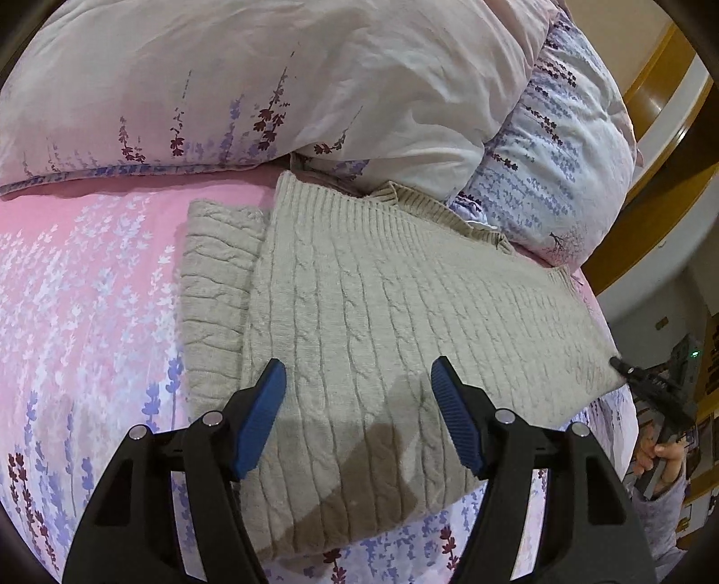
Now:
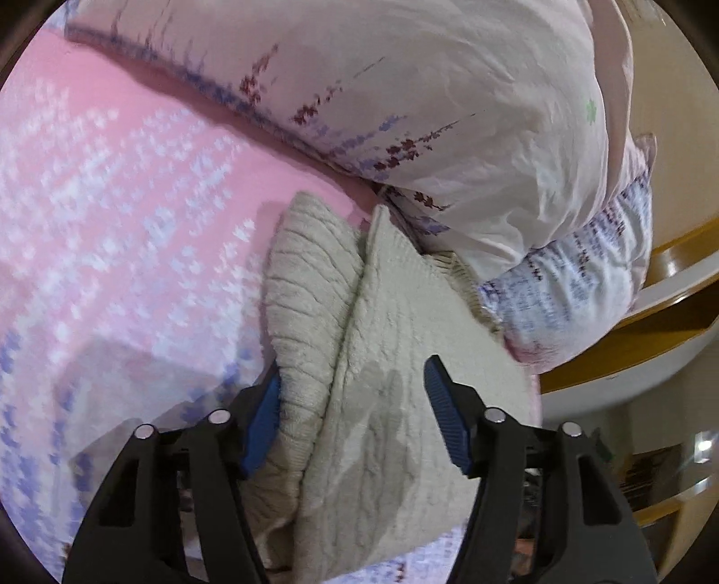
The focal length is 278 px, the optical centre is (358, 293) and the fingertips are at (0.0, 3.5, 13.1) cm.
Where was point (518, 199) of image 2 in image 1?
[407, 96]
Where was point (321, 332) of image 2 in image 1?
[220, 308]
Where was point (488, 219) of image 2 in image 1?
[393, 131]
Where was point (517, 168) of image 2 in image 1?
[372, 68]
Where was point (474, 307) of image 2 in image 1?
[456, 225]
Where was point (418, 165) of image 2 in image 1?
[290, 124]
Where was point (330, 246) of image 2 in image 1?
[220, 231]
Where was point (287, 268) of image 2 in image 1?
[187, 265]
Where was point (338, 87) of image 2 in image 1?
[179, 112]
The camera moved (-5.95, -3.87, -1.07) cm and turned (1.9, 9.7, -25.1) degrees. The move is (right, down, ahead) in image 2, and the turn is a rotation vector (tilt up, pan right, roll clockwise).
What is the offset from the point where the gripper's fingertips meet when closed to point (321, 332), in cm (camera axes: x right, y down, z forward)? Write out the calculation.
Match in image 1: (220, 308)
Lens distortion: small
Without the rotation = (220, 308) rotated by (-1.9, -9.7, 25.1) degrees = (163, 242)
Shift in x = 163 - 321 = -158 px
Pixels from centre = 163 - 358 = -195 px
Depth = (focal length * move right - pixels from centre * move ahead) / shift = (278 * (-5.95) - (-195) * (-1.07)) / (-158) = (-1654.1 - 208.65) / (-158) = -1862.75 / (-158) = 11.8 cm
Right of the camera = (x - centre x) * depth / focal length = (321 - 358) * 11.8 / 278 = -1.6 cm
Down from the camera = (y - centre y) * depth / focal length = (332 - 293) * 11.8 / 278 = 1.7 cm
Offset = (right, down, depth) - fingertips = (-1.6, 1.7, 11.8) - (0.0, 3.5, 13.1) = (-1.6, -1.8, -1.3) cm
Would the fingertips close on that exact spot? no
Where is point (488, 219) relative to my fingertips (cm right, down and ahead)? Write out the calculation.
Match in image 1: (393, 131)
Lens distortion: large, but it has little effect on this depth
Without the rotation = (393, 131) rotated by (-1.9, -9.7, 25.1) degrees = (408, 166)
Shift in x = 408 - 488 = -80 px
Pixels from centre = 408 - 358 = 50 px
Depth = (focal length * move right - pixels from centre * move ahead) / shift = (278 * (-5.95) - 50 * (-1.07)) / (-80) = (-1654.1 - (-53.5)) / (-80) = -1600.6 / (-80) = 20.0 cm
Right of the camera: about 10.4 cm
Down from the camera: about -5.9 cm
Offset = (right, down, depth) - fingertips = (10.4, -5.9, 20.0) - (0.0, 3.5, 13.1) = (10.4, -9.4, 6.9) cm
Would the fingertips close on that exact spot? no
